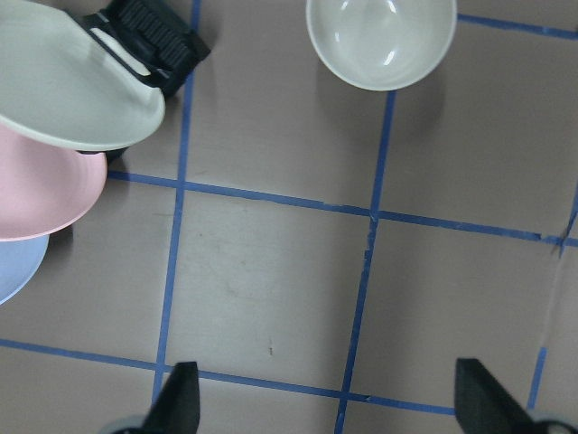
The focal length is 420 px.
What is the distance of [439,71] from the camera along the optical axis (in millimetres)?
498

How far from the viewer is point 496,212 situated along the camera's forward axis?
514 millimetres

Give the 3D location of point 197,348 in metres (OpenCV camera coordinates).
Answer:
(-0.123, 0.170, 0.538)

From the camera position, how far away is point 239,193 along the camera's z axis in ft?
1.692

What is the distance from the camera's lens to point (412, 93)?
50.1 centimetres

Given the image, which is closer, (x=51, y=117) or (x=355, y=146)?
(x=51, y=117)

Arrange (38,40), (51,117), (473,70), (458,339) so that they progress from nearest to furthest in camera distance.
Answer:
1. (51,117)
2. (38,40)
3. (473,70)
4. (458,339)

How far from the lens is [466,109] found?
1.646ft

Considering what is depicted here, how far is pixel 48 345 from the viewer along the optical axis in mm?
540

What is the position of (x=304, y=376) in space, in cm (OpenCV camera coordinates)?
(1.5, 20.7, 54.1)

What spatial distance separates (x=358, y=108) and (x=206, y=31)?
0.663 feet

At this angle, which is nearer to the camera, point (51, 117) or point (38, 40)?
point (51, 117)

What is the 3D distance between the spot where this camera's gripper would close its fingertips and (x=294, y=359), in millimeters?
399

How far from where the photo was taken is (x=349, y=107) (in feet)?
1.651

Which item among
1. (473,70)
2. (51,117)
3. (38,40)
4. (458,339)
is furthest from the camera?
(458,339)

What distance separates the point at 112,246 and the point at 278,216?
21.2 centimetres

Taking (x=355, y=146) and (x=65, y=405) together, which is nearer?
(x=355, y=146)

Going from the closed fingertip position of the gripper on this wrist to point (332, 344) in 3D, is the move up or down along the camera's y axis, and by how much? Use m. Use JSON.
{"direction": "down", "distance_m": 0.105}

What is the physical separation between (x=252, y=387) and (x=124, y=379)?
0.168 metres

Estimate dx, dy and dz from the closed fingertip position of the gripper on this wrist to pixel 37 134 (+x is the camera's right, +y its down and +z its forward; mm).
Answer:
(-247, -134, 223)

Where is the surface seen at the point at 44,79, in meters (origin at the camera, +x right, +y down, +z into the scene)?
(-0.257, -0.142, 0.430)

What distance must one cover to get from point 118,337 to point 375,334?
32.9cm

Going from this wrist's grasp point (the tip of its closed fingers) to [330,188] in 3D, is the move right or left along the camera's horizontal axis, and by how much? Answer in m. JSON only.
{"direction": "right", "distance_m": 0.035}

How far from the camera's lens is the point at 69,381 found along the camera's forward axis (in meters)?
0.544

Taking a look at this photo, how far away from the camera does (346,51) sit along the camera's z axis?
487 mm

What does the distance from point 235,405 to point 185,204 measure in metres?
0.269

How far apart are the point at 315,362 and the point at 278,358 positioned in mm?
48
